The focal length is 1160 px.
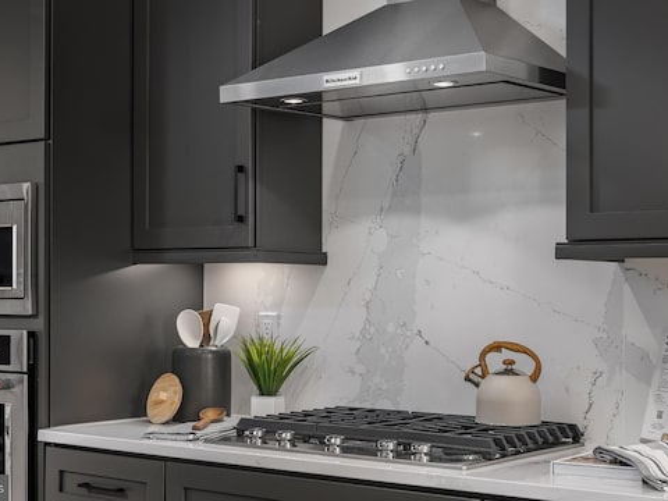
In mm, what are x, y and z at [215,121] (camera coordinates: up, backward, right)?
(384, -3481, -355)

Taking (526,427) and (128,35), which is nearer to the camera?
(526,427)

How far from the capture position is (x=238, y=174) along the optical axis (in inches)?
135

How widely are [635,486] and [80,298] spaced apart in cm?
182

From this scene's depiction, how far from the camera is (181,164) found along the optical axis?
11.7 ft

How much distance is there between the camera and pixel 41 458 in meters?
3.39

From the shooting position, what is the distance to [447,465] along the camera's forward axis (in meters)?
2.57

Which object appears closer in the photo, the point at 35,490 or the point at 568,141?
the point at 568,141

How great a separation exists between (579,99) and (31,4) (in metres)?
1.70

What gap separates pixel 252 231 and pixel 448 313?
2.03 feet

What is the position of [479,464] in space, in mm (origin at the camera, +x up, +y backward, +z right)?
(-477, -2584, 325)

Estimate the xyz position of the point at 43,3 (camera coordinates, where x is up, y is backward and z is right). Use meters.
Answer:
(0.73, -3.44, -0.85)

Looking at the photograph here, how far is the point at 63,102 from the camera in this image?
11.3 feet

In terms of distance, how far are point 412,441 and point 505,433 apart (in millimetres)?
227

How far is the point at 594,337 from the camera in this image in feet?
9.93

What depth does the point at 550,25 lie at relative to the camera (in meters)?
3.12

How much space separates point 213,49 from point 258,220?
54 centimetres

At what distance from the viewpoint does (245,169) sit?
3407 millimetres

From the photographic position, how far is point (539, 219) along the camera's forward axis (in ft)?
10.3

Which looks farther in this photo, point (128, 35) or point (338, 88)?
point (128, 35)

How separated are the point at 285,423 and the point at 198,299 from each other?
951 mm
